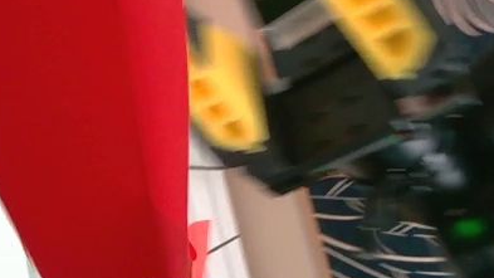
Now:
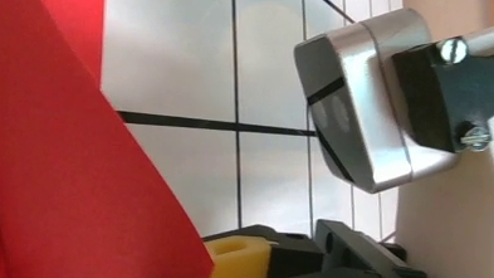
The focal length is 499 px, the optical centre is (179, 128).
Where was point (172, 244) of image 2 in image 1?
on the gripper
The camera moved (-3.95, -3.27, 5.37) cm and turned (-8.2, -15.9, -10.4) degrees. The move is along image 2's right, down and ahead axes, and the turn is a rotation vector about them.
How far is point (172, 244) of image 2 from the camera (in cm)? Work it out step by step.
In image 1: it moves with the camera, so can't triangulate
Estimated depth ≈ 8.0 cm
